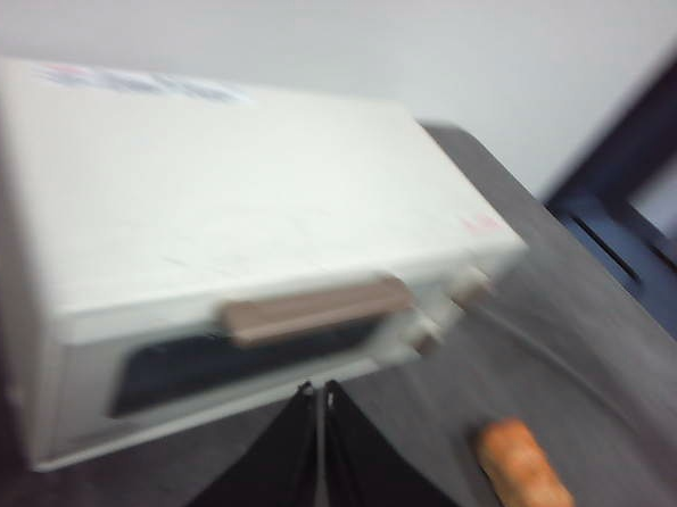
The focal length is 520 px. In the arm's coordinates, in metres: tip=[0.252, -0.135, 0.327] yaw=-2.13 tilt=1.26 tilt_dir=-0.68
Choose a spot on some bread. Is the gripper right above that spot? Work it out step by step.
Bread: at (523, 475)
Where the gripper would land: below the image
Offset right in the image ≈ 0.302 m
Offset up in the image ≈ 0.182 m
Image right, in the arm's axes = (cos(yaw), sin(yaw)) = (cos(-2.13), sin(-2.13)) = (-0.531, -0.848)
Image up, in the arm's axes = (-sin(yaw), cos(yaw)) = (0.848, -0.531)
Move = offset right · image right + offset up · image up = 0.302 · (-0.531, -0.848) + 0.182 · (0.848, -0.531) = (-0.006, -0.353) m
Goal = tip + move = (0.252, -0.135) + (-0.006, -0.353) = (0.246, -0.488) m
Length of the move = √((-0.006)² + (-0.353)²) = 0.353 m
Lined up (within 0.02 m)? 0.353 ≥ 0.02, so no
